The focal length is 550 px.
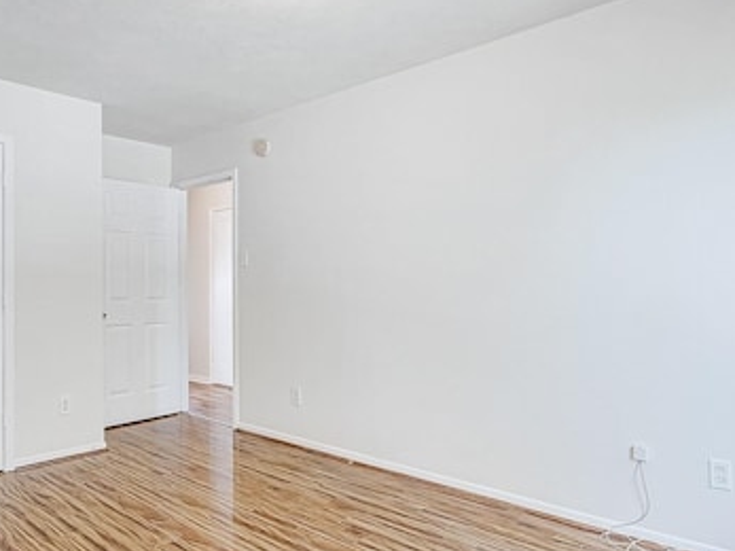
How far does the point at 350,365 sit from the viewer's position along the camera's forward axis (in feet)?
12.5

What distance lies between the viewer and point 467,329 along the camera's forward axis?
10.7ft

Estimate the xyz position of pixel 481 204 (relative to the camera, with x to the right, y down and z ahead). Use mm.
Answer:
(624, -400, 3228)

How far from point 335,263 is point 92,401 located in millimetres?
2022

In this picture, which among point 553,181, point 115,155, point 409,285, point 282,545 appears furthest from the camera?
point 115,155

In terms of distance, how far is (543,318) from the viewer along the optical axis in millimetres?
2996

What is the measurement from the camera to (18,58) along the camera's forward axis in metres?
3.00

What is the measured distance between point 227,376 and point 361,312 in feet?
11.0

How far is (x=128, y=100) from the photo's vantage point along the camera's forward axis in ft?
12.4

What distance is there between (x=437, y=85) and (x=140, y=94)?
1.99 meters

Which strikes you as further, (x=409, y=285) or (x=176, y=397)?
(x=176, y=397)

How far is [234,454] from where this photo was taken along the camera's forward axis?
3822 millimetres

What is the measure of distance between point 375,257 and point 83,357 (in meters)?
2.20

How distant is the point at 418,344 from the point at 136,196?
2856 millimetres

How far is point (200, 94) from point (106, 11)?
1169mm

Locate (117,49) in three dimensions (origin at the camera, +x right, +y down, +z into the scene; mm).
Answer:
(-1412, -1263, 2969)

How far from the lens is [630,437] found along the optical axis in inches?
108

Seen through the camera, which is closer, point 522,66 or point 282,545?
point 282,545

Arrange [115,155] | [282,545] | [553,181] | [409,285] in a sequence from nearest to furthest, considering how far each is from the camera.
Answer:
1. [282,545]
2. [553,181]
3. [409,285]
4. [115,155]

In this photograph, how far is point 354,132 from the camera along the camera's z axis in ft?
12.5

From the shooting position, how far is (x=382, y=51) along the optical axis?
10.6ft

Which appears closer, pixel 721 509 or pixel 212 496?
pixel 721 509

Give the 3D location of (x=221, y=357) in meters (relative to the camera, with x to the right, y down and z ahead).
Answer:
(-1.81, 0.99, 6.51)
